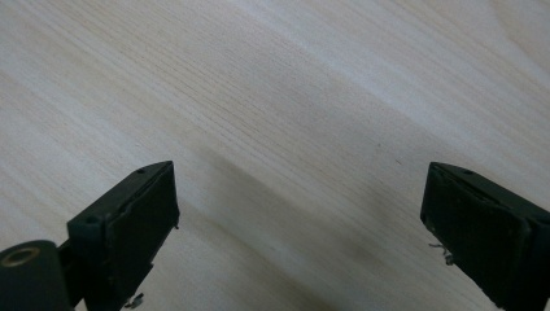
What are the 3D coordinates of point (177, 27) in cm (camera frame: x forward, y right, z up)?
(12.5, -4.3, 5.7)

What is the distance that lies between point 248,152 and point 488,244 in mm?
85

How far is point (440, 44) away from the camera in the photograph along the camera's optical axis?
4.81 inches

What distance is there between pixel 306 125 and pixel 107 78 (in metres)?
0.09

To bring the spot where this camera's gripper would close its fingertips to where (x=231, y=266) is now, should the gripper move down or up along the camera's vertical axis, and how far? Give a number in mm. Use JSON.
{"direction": "down", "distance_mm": 40}

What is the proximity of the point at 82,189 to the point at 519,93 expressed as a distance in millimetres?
192

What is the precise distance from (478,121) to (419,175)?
0.04 m

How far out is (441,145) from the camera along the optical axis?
0.12m

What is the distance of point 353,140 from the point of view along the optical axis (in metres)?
0.12

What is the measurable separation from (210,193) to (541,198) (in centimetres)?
13.7

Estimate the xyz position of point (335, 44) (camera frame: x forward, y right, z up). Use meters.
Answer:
(0.123, 0.027, 0.048)

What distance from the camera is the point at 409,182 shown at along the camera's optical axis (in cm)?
11.8

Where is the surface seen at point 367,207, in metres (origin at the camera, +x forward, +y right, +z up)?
(0.117, 0.039, -0.022)

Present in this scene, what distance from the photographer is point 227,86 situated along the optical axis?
0.12 metres

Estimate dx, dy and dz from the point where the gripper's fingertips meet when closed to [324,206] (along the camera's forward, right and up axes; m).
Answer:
(0.005, 0.012, -0.015)

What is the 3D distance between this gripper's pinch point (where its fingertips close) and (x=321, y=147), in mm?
16

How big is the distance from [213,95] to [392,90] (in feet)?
0.25

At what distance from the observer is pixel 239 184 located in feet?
0.39

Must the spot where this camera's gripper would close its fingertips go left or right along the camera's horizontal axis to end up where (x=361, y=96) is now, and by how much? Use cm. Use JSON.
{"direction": "right", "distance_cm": 2.8}

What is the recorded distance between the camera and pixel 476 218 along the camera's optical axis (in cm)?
6.8

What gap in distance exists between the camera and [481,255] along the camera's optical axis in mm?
67

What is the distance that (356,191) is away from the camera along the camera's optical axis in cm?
11.8
